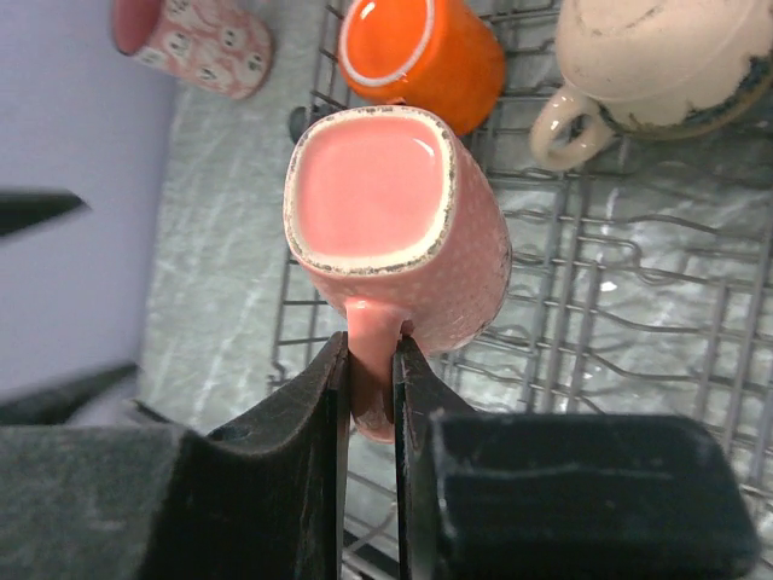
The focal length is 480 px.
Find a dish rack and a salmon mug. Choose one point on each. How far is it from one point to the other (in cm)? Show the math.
Dish rack: pixel (637, 311), depth ≈ 29.6 cm
Salmon mug: pixel (428, 54), depth ≈ 27.3 cm
Offset across the image ≈ 20.0 cm
Depth offset = 29.6 - 27.3 = 2.3 cm
Straight-line distance = √(offset across the image² + depth offset²) = √(20.0² + 2.3²) = 20.1 cm
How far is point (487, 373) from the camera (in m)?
0.345
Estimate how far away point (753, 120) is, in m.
0.266
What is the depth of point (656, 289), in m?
0.290
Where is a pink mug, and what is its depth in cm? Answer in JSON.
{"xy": [395, 228], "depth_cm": 11.0}
